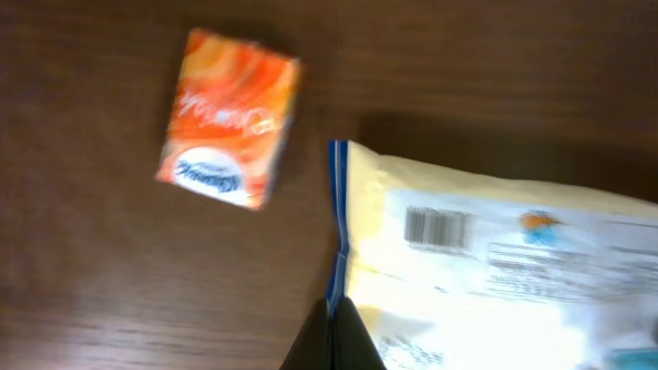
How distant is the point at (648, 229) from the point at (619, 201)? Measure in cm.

1.8 cm

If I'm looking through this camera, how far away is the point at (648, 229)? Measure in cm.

16.2 cm

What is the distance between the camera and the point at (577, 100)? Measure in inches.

6.9 in

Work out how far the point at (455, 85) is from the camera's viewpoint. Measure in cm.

18.0 cm

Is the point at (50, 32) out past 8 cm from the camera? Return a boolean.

True

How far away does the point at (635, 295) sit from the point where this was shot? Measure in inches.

6.6 in

